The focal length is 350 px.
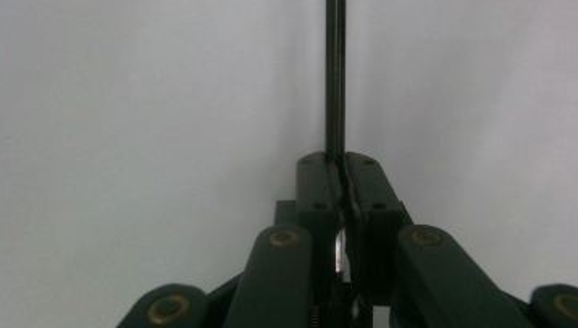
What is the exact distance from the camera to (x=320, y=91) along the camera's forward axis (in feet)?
0.386

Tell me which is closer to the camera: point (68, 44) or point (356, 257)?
point (356, 257)

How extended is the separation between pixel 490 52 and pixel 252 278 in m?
0.115

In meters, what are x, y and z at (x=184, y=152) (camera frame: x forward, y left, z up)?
(0.116, 0.034, 0.004)

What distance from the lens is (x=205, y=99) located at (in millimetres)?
115

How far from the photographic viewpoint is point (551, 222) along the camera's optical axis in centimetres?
12.6

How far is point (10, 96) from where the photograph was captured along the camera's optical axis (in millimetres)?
111

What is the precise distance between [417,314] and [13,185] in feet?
0.402

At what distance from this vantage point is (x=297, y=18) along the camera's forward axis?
0.116 metres

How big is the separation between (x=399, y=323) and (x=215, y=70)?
90mm

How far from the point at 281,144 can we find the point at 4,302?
10.2 cm

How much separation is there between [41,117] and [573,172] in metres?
0.186

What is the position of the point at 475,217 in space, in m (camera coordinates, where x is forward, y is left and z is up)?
(0.124, -0.067, -0.019)

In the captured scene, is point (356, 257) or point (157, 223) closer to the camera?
point (356, 257)

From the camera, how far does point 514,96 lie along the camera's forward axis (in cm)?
12.3

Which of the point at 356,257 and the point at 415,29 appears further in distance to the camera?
the point at 415,29

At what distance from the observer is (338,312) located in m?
0.086

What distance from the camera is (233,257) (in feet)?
0.390

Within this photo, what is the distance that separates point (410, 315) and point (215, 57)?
9.3 centimetres

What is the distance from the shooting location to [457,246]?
0.068 meters

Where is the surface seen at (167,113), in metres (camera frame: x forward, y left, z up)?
(0.115, 0.039, 0.016)
